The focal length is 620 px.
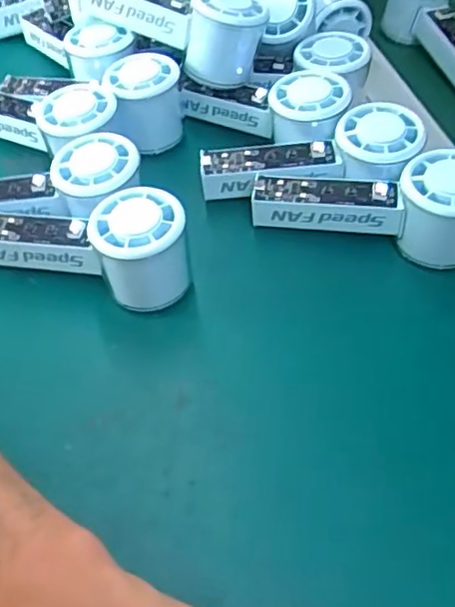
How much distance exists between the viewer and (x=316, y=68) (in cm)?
45.2

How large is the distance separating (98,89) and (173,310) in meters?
0.176

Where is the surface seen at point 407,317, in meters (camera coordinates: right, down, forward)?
(0.112, 0.008, 0.404)

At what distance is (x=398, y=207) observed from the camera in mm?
403

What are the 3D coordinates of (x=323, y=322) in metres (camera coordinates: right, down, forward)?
(0.061, 0.012, 0.404)

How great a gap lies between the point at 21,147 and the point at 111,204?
15.8 centimetres

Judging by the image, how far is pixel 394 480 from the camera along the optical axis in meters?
0.349

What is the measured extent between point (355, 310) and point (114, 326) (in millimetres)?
155

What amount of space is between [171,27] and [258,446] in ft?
1.038

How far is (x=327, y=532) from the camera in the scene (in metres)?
0.326

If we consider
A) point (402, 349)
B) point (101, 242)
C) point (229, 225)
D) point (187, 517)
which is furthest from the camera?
point (229, 225)

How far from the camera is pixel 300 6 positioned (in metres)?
0.472

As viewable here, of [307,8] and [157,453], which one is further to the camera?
[307,8]

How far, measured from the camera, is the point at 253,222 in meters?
0.436

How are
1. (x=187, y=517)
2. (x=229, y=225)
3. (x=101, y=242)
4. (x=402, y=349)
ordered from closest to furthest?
(x=187, y=517) → (x=101, y=242) → (x=402, y=349) → (x=229, y=225)

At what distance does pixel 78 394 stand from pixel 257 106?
0.252 meters

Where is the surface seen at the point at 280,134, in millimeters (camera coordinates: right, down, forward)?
(38, -121, 440)

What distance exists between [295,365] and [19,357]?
17.1cm

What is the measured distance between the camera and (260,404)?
0.369m

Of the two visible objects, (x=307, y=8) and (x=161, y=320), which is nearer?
(x=161, y=320)

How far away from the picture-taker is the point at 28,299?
1.334 ft

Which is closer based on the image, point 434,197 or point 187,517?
point 187,517

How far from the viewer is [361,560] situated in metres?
0.321
